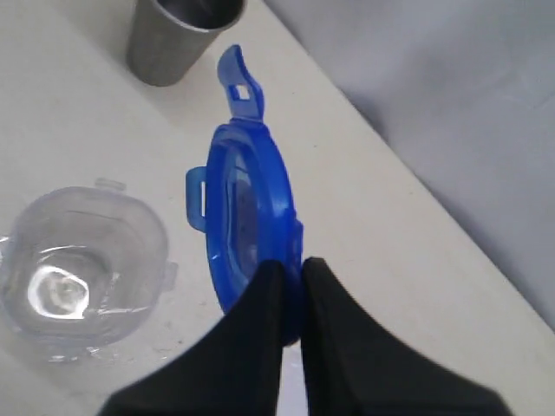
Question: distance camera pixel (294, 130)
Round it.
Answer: I'd estimate 53 centimeters.

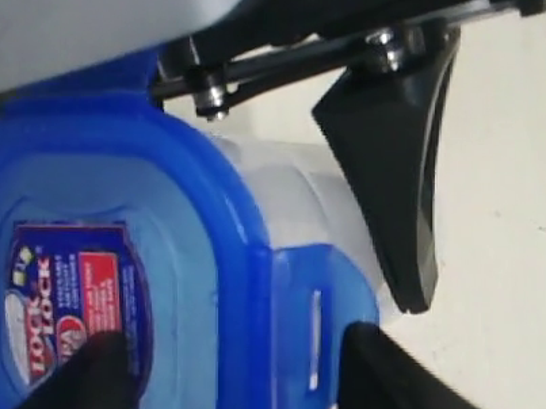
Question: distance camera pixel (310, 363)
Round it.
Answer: I'd estimate 12 centimeters.

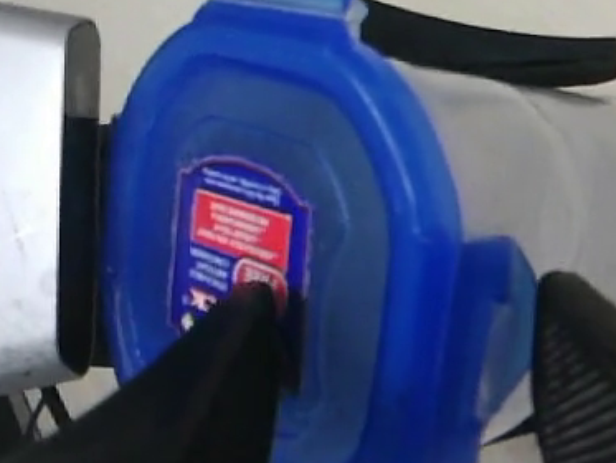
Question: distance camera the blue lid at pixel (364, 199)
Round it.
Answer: I'd estimate 10 centimeters.

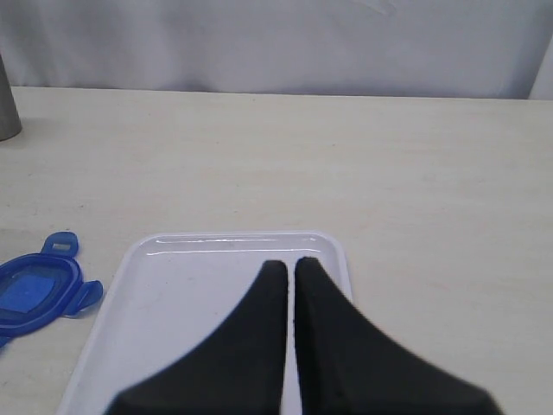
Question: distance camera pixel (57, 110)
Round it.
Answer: I'd estimate 66 centimeters.

